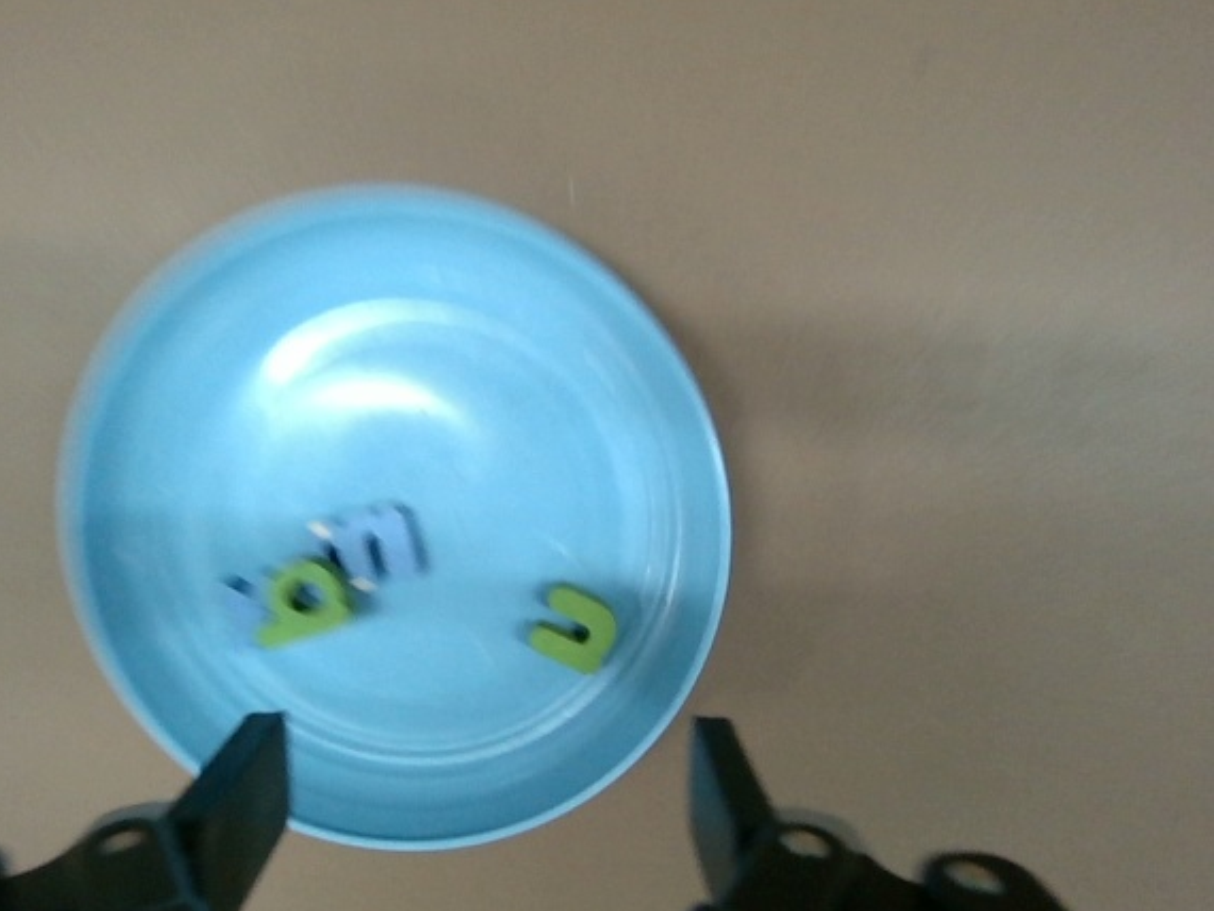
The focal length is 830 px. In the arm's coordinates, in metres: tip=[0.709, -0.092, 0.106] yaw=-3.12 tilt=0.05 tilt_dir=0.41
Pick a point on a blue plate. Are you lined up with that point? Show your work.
Blue plate: at (358, 348)
Spot straight below the gripper: (523, 621)
Gap right in the image ≈ -0.049 m
Gap up in the image ≈ 0.088 m
Image right, in the arm's axes = (cos(yaw), sin(yaw)) = (cos(-3.12), sin(-3.12)) = (-1.000, -0.022)
Image up, in the arm's axes = (-sin(yaw), cos(yaw)) = (0.022, -1.000)
Move = gap right × image right + gap up × image up = -0.049 × (-1.000, -0.022) + 0.088 × (0.022, -1.000) = (0.051, -0.087) m
New position = tip + move = (0.709, -0.092) + (0.051, -0.087) = (0.760, -0.179) m
Distance to move = √(0.051² + (-0.087)²) = 0.101 m
Lined up (within 0.02 m)? 0.101 ≥ 0.02, so no
